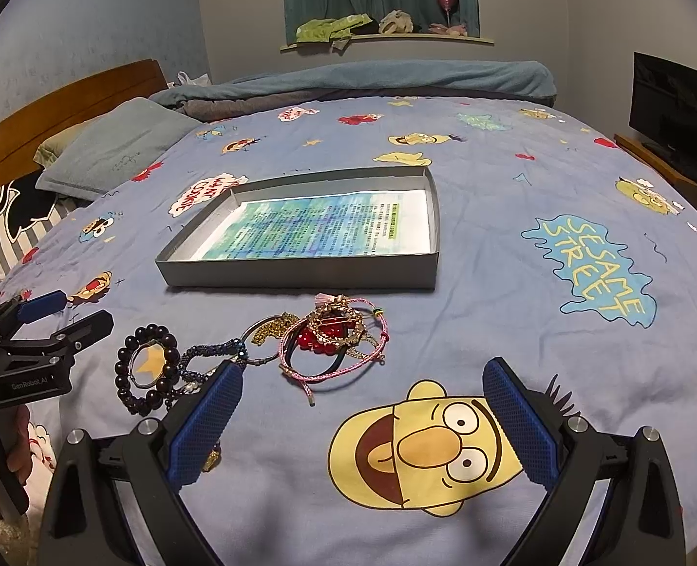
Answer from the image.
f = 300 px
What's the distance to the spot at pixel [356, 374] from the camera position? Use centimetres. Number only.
19.0
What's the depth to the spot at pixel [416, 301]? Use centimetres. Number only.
23.1
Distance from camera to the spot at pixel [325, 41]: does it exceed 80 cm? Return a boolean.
True
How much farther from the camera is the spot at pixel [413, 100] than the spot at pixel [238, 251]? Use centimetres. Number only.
56.2
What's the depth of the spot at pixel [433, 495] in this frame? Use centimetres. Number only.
13.1
